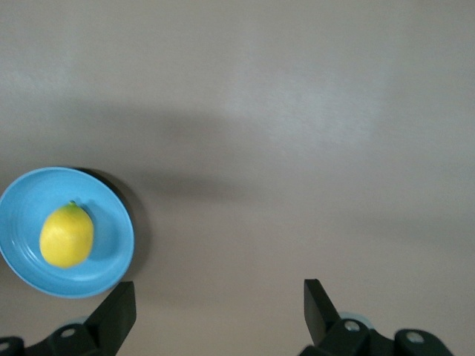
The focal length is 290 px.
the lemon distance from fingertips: 297 mm.
